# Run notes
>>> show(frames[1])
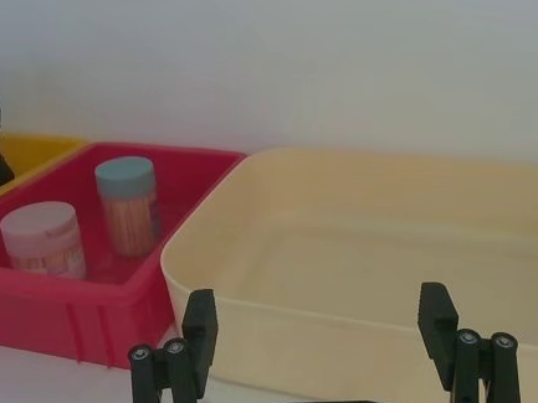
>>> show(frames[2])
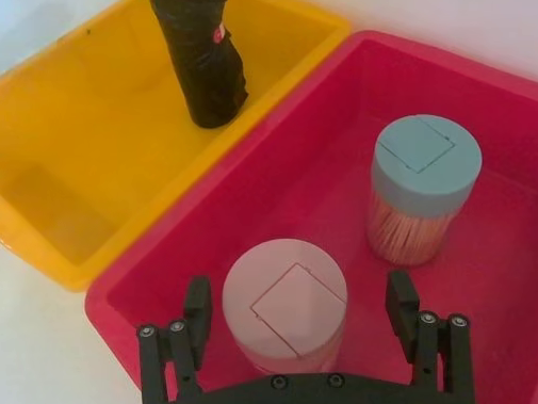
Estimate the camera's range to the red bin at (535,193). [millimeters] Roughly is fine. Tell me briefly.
The red bin at (535,193) sits about 293 millimeters away.
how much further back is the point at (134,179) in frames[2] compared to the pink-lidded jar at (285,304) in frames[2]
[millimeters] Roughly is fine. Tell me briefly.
It's 163 millimeters farther away.
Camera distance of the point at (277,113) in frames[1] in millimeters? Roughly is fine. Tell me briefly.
Depth: 517 millimeters.
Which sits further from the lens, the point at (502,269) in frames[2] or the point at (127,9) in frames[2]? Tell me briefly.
The point at (127,9) in frames[2] is more distant.
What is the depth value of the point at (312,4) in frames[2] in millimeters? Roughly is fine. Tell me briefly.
About 338 millimeters.
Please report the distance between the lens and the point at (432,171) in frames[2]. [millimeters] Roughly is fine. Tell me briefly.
The point at (432,171) in frames[2] sits about 212 millimeters away.
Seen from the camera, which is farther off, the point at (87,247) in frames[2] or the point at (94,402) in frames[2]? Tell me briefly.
Looks like the point at (87,247) in frames[2].
